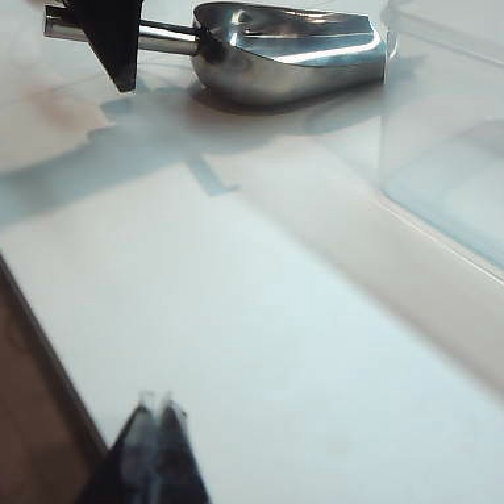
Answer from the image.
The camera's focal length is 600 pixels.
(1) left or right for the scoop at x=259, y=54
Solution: right
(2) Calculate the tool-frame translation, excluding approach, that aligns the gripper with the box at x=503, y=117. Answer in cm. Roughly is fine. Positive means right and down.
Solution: [+14, +3]
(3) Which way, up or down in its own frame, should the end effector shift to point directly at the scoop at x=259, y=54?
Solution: down
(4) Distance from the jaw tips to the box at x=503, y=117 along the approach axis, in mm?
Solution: 187
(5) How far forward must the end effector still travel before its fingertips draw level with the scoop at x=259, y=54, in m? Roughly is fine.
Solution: 0.32
